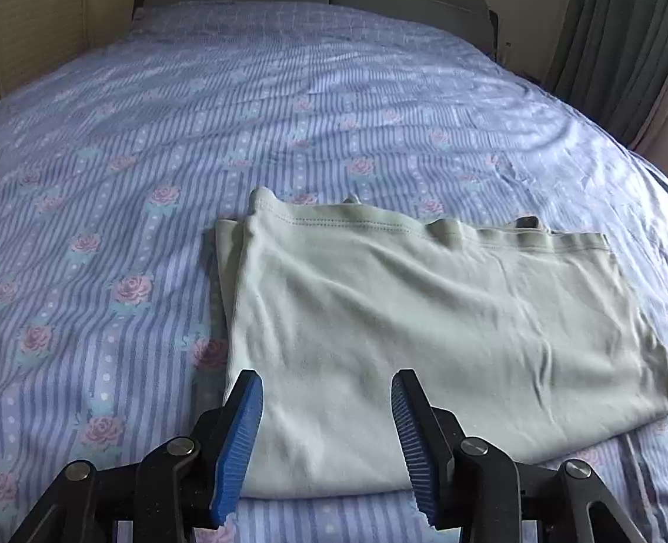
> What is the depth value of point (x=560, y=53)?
It's 167.5 centimeters away.
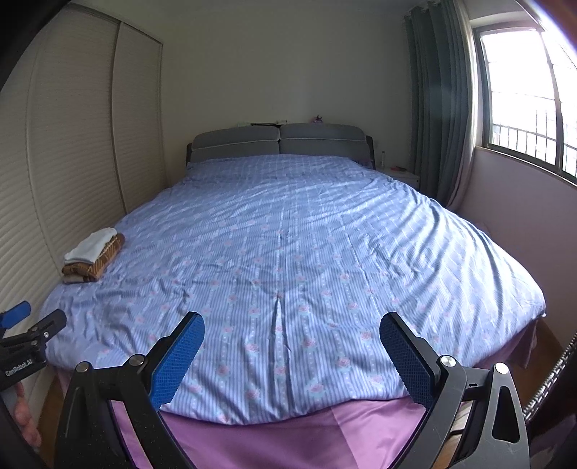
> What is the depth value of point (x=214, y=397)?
It's 28.3 centimeters away.
